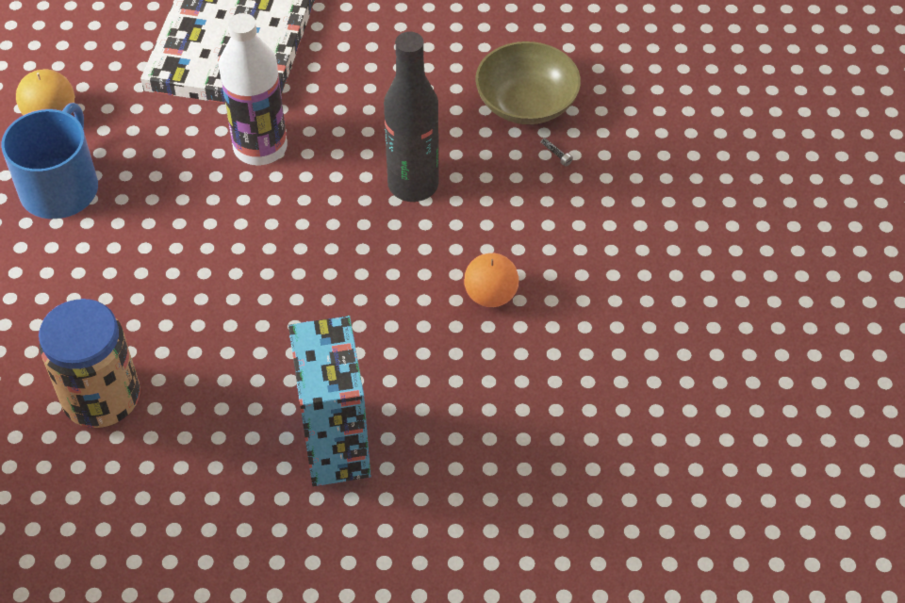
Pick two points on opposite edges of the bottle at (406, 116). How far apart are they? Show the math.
Actual size ≈ 5.8 cm
Edges: (385, 116), (437, 116)
Size in the image = 437 − 385 = 52 px
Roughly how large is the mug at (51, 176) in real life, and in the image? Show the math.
Actual size ≈ 12.5 cm
Edges: (37, 110), (61, 218)
Size in the image = √((61 − 37)² + (218 − 110)²) = 111 px
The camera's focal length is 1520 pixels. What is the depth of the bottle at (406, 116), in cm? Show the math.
Depth = focal length × actual size / size in the image = 1520 × 5.8 / 52 = 169.5 cm
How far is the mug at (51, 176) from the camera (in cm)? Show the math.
Depth = focal length × actual size / size in the image = 1520 × 12.5 / 111 = 171.2 cm
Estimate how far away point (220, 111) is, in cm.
184.7
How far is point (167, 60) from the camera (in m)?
1.863
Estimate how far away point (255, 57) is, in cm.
167.2
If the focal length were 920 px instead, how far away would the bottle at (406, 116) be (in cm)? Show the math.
Depth = focal length × actual size / size in the image = 920 × 5.8 / 52 = 102.6 cm
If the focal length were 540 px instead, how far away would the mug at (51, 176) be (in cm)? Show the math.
Depth = focal length × actual size / size in the image = 540 × 12.5 / 111 = 60.8 cm
